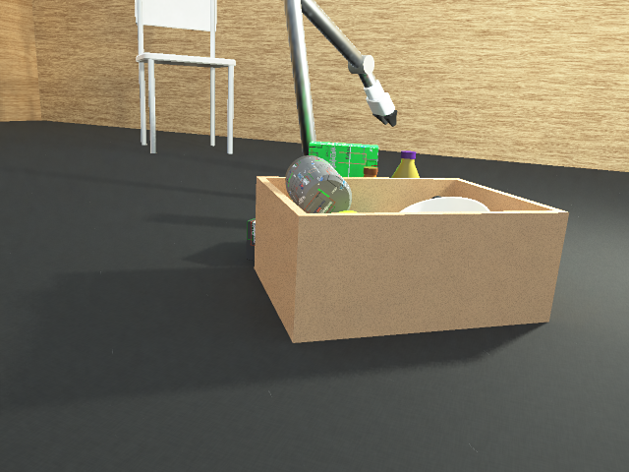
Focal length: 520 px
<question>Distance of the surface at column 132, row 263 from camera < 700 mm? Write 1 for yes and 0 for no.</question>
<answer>0</answer>
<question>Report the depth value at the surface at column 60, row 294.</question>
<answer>roughly 792 mm</answer>
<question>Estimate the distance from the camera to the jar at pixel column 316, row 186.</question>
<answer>roughly 769 mm</answer>
